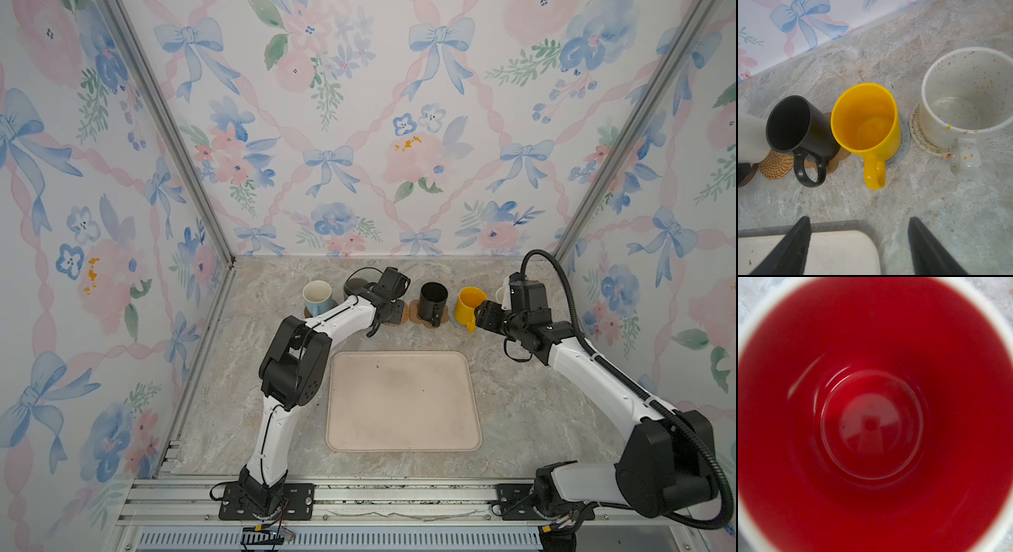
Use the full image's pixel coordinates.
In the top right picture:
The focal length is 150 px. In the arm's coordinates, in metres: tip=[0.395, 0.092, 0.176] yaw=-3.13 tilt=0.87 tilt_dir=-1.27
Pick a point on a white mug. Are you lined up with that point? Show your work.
White mug: at (741, 135)
Where the gripper would land if it went straight down: (891, 209)
Gap right in the picture ≈ -0.206 m
Gap up in the picture ≈ 0.102 m
Picture right, in the arm's axes = (cos(yaw), sin(yaw)) = (cos(-3.13), sin(-3.13)) = (-1.000, -0.012)
Picture up, in the arm's axes = (-sin(yaw), cos(yaw)) = (0.012, -1.000)
Move = gap right × picture right + gap up × picture up = -0.206 × (-1.000, -0.012) + 0.102 × (0.012, -1.000) = (0.207, -0.100) m
Target = tip + move = (0.395, 0.092) + (0.207, -0.100) = (0.602, -0.008) m
Distance to move = √(0.207² + (-0.100)²) = 0.230 m
Lined up (within 0.02 m)? 0.230 ≥ 0.02, so no
